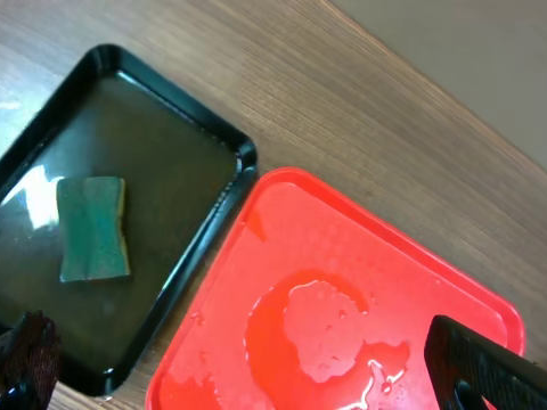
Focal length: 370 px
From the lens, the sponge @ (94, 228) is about thirty-two centimetres away.
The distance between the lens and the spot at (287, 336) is thirty-nine centimetres.
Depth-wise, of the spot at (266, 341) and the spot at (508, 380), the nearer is the spot at (508, 380).
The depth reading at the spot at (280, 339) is thirty-nine centimetres.
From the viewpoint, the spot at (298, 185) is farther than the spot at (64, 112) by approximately eight centimetres.
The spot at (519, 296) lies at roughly fifty-two centimetres from the camera.
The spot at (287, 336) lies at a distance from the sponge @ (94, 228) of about twenty-three centimetres.
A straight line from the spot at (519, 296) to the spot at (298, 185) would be thirty-five centimetres long.
